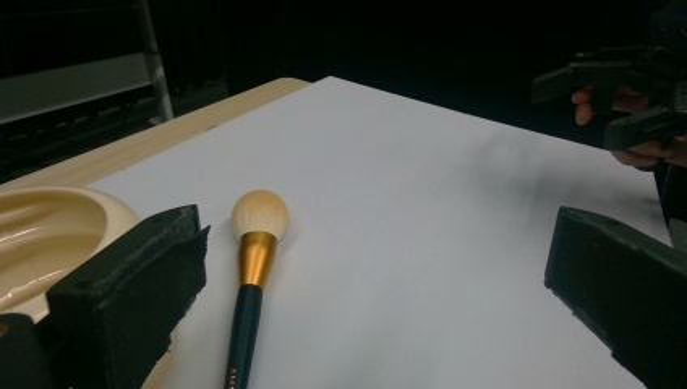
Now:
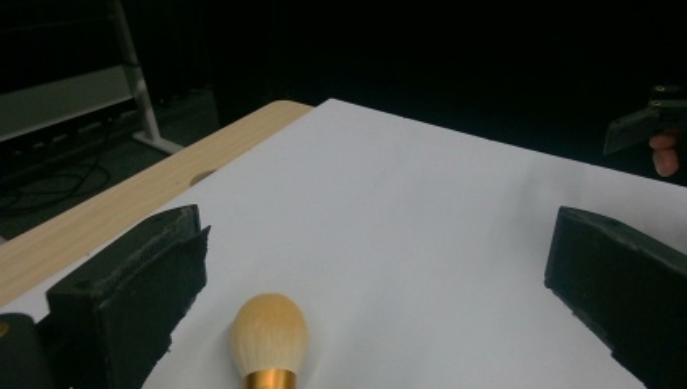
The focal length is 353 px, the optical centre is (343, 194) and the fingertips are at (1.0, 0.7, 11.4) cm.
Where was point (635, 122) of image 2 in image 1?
[553, 77]
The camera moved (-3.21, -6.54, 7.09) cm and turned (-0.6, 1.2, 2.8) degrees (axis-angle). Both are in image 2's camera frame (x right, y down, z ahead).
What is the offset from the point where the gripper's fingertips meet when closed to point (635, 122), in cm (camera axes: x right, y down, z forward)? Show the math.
In image 1: (553, 77)
Lens distortion: small
Corrected for the turn = (553, 77) rotated by (0.6, -1.2, -2.8) degrees = (538, 64)
Shift in x = 538 - 635 = -97 px
Pixels from centre = 538 - 343 = 195 px
Depth = (focal length * move right - pixels from centre * move ahead) / shift = (353 * (-3.21) - 195 * 7.09) / (-97) = (-1133.13 - 1382.55) / (-97) = -2515.68 / (-97) = 25.9 cm
Right of the camera: about 21.7 cm
Down from the camera: about -5.4 cm
From the fingertips = (right, down, depth) - fingertips = (21.7, -5.4, 25.9) - (1.0, 0.7, 11.4) = (20.7, -6.1, 14.5) cm
Between the fingers? no
